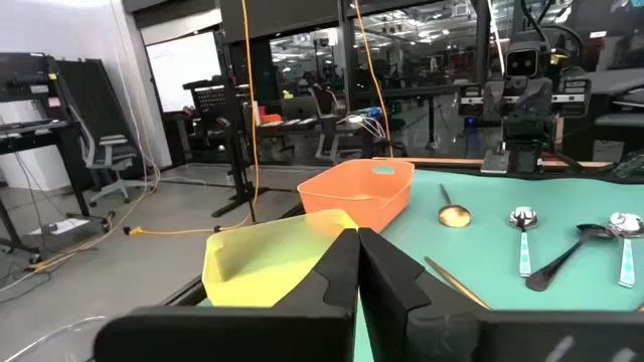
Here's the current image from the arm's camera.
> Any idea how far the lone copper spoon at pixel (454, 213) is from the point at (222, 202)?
About 9.7 ft, straight-line.
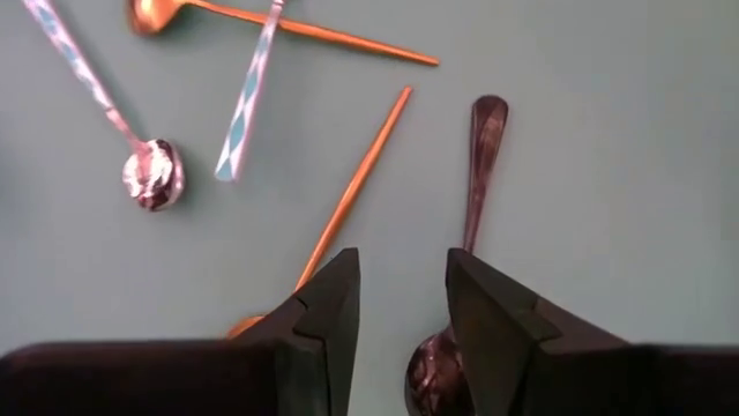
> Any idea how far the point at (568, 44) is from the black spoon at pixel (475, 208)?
About 0.4 ft, straight-line.
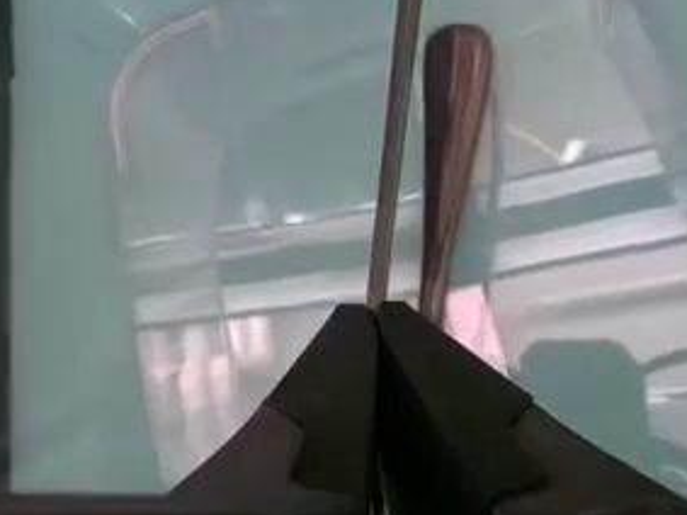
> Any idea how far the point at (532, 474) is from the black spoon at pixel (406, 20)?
About 0.5 ft, straight-line.
